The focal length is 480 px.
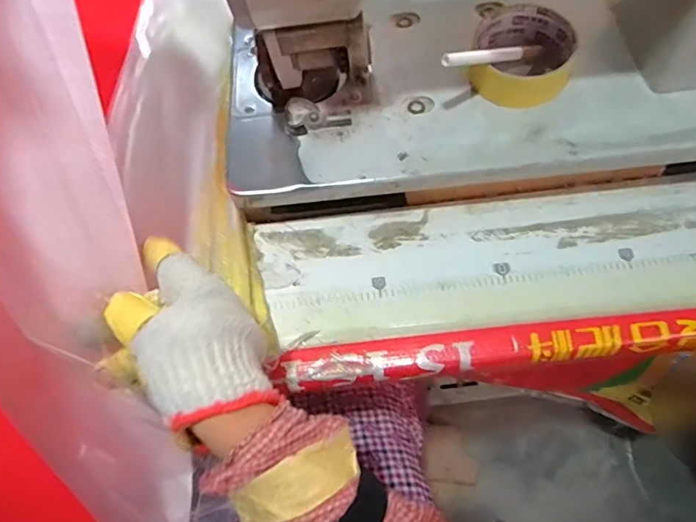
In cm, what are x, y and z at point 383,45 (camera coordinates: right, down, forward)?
(3.2, -18.9, 44.0)

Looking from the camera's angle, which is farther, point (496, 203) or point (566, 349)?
point (496, 203)

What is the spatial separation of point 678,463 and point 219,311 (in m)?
1.134

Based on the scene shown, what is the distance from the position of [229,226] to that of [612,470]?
3.319ft

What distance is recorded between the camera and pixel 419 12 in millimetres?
454

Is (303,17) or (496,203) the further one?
(496,203)

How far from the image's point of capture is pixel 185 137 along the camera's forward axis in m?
0.441

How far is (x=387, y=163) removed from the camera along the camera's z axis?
38.1 cm

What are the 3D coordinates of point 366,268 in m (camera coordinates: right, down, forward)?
(0.016, 0.007, 0.401)

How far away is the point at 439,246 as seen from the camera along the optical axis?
1.321 ft

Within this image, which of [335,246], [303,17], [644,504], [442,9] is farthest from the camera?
[644,504]

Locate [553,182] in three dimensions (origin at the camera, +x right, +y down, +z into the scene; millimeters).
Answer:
(179, -68, 419)

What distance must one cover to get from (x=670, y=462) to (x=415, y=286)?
983mm

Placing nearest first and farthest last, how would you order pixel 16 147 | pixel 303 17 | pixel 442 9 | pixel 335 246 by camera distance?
pixel 16 147 < pixel 303 17 < pixel 335 246 < pixel 442 9

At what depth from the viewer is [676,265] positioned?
1.225 ft

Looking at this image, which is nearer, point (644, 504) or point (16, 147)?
point (16, 147)

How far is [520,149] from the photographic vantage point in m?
0.374

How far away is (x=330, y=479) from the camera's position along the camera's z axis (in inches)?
9.52

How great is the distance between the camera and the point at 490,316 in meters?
0.367

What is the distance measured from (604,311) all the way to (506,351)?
0.083 m

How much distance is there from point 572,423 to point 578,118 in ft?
2.761

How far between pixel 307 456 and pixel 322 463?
1.0cm

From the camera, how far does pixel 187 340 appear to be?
0.841 ft
